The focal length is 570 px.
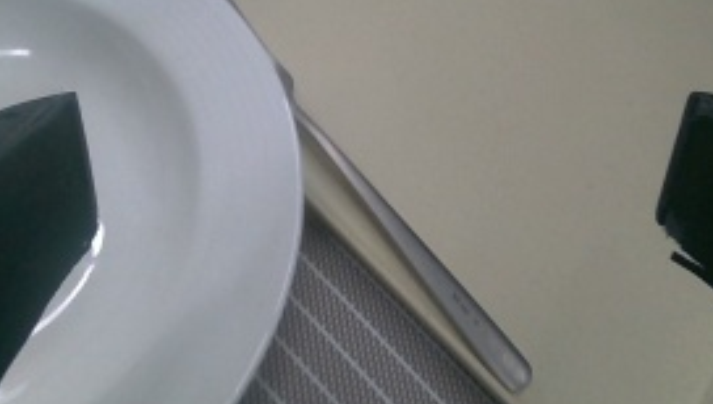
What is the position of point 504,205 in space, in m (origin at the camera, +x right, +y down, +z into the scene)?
(0.058, 0.001, 0.226)

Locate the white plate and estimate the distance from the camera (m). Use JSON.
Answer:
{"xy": [205, 114], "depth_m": 0.180}

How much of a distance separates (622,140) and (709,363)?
0.094 m

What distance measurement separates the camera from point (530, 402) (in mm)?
196

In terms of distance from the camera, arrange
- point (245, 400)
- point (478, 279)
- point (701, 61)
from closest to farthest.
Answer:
point (245, 400) → point (478, 279) → point (701, 61)

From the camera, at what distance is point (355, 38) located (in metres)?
0.241

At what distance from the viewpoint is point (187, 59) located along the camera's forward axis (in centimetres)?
18.6

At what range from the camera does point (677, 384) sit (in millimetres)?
214

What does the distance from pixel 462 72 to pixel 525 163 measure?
4.8 centimetres

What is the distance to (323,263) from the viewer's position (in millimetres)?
200

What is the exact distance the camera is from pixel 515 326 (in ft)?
0.676

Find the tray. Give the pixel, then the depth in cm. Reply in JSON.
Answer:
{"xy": [517, 59], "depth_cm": 25.4}

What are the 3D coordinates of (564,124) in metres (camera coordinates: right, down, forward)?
(0.090, -0.034, 0.246)

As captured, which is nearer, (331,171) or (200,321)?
(200,321)

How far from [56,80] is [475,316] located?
16.8cm

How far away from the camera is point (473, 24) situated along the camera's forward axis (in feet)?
0.839

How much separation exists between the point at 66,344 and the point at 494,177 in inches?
6.37

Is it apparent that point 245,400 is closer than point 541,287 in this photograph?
Yes

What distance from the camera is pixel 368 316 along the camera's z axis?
19.6 centimetres
